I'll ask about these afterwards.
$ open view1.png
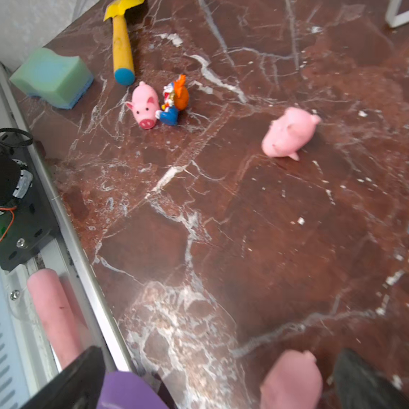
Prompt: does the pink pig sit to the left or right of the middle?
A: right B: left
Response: A

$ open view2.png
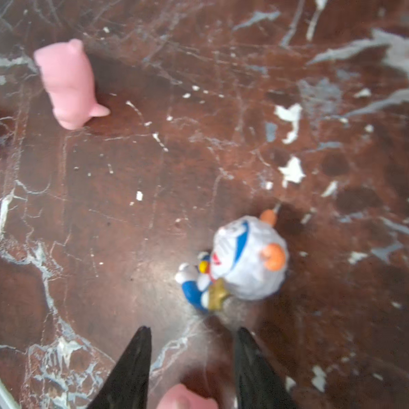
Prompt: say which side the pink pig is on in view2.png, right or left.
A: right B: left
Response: B

